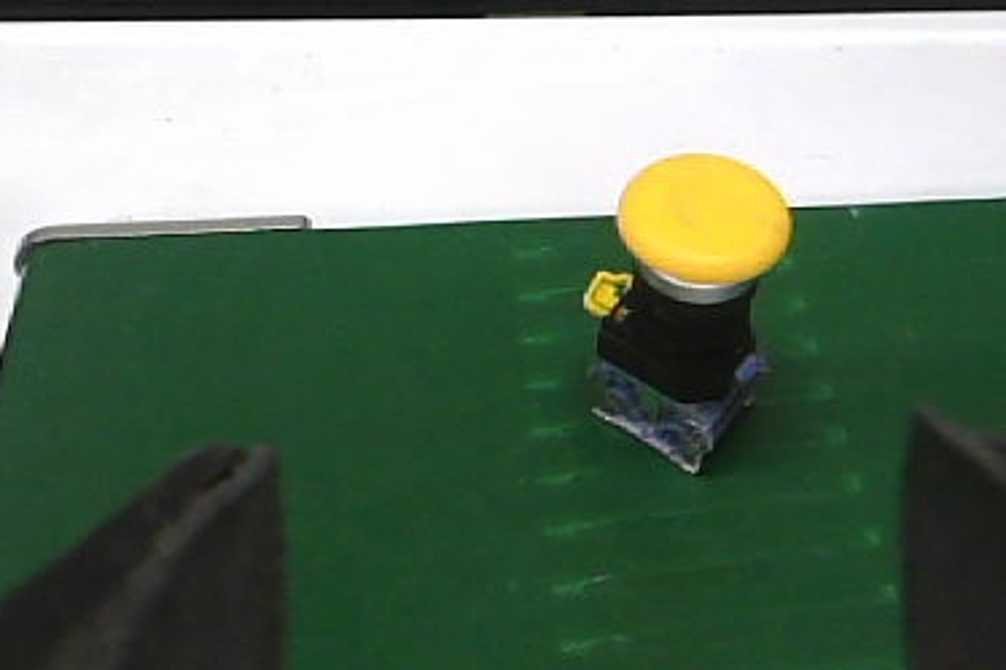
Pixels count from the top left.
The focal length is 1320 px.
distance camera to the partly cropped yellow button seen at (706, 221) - 286 mm
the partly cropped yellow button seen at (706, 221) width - 37 mm
